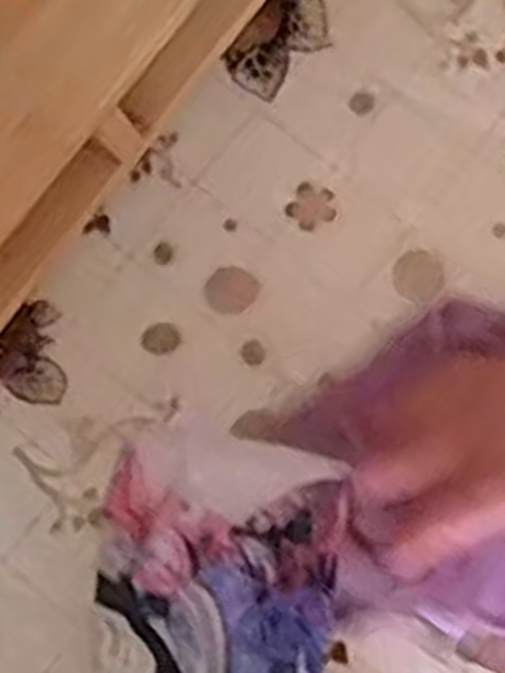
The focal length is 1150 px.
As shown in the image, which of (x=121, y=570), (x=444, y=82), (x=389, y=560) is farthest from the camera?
(x=444, y=82)

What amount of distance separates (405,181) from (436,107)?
0.134 feet

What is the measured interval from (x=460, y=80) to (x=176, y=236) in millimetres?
160

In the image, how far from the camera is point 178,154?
571 mm

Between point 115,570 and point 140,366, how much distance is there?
132 mm

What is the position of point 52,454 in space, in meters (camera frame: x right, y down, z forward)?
(-0.093, 0.054, 0.558)

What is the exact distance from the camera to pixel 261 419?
543mm

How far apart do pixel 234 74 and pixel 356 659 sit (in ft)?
0.93

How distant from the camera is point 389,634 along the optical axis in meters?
0.52

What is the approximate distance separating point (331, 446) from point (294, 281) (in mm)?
83

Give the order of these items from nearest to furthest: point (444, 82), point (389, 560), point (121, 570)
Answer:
point (121, 570) → point (389, 560) → point (444, 82)

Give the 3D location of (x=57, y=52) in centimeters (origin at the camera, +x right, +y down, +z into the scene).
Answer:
(-7.8, -11.4, 46.4)

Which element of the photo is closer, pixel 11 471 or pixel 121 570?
pixel 121 570

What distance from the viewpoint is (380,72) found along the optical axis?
563 mm

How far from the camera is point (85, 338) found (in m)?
0.56

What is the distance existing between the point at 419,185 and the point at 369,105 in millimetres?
48

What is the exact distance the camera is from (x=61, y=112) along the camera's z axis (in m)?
0.47

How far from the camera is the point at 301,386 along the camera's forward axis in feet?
1.78

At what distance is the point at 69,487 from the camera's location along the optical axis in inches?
21.82

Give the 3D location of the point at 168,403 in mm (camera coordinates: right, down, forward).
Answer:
(-39, 31, 554)

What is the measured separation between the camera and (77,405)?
0.56 metres
